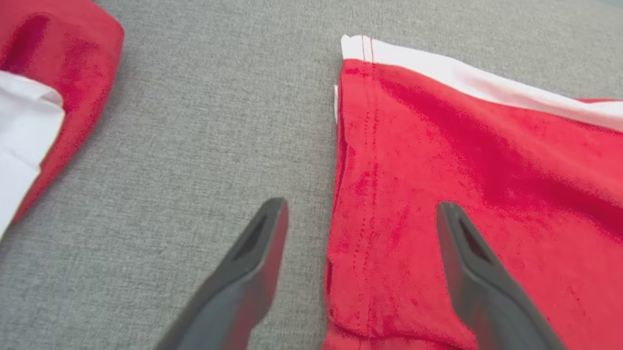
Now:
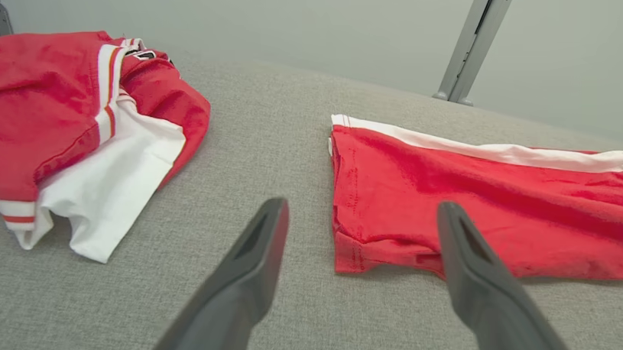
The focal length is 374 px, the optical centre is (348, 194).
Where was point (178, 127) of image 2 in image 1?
[46, 90]
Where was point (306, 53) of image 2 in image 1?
out of view
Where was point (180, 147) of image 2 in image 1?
[55, 129]
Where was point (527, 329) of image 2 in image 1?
on the gripper
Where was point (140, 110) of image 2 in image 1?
out of view
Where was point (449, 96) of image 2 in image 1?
out of view
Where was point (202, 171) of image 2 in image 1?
[104, 168]
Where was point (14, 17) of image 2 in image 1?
out of view
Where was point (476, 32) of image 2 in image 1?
out of view
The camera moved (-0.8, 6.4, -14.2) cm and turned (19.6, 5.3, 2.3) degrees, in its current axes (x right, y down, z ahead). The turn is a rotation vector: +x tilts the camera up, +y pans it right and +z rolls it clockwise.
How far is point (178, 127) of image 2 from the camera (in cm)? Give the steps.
Same point in image 1: (46, 90)
Lens distortion: too large to triangulate
Depth ≈ 28.3 cm
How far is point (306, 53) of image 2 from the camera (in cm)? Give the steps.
Same point in image 1: out of view, so can't triangulate
Depth ≈ 83.8 cm
